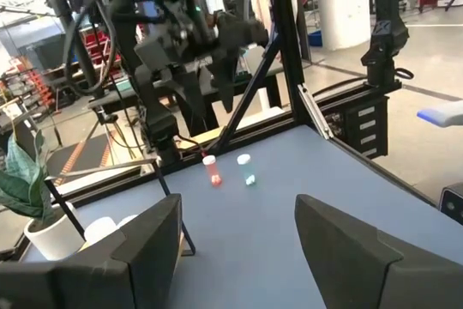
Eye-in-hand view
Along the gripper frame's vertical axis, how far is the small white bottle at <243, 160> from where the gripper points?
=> It's 5.5 in down.
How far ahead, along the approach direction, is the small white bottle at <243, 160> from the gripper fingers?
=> That'd be 16.6 in.
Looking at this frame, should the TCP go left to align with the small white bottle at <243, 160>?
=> No
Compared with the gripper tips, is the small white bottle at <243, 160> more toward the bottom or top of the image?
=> The small white bottle at <243, 160> is closer to the top edge than the gripper tips.
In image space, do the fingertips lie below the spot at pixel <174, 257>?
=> No.
